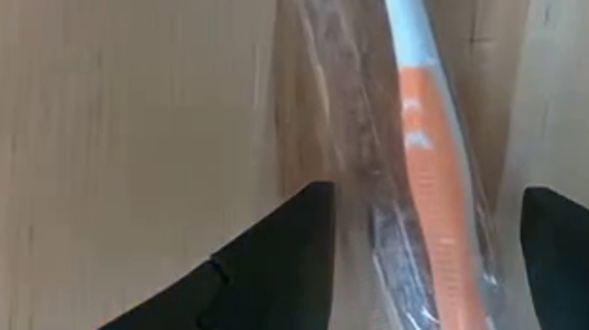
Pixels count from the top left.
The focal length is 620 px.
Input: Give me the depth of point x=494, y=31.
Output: About 4 in.
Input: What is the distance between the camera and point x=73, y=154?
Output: About 5 in from the camera.
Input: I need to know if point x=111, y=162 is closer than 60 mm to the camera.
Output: No.
